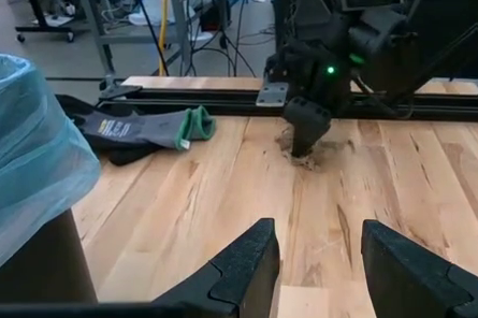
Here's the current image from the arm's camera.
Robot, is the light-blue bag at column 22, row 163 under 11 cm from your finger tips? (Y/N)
N

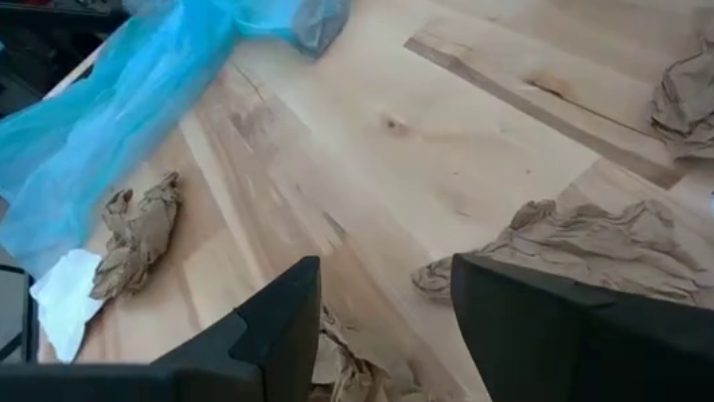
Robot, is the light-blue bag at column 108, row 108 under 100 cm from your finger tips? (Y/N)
Y

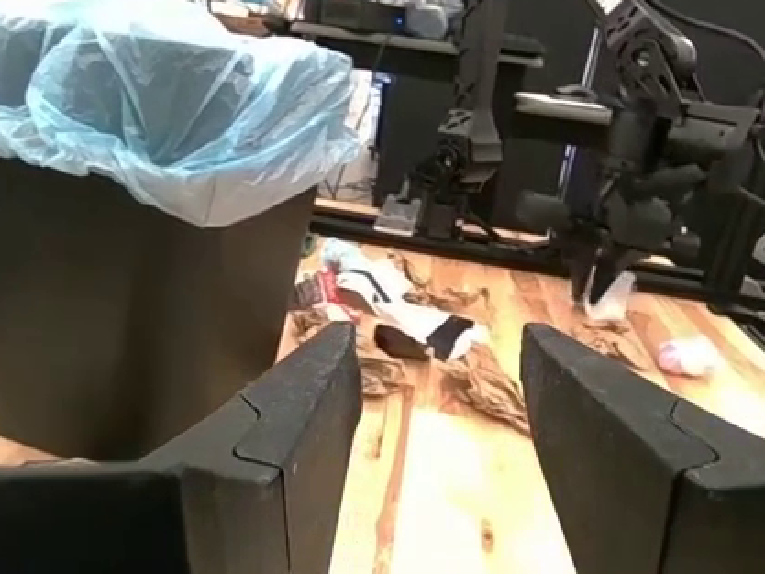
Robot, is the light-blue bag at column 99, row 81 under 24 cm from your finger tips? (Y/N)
Y

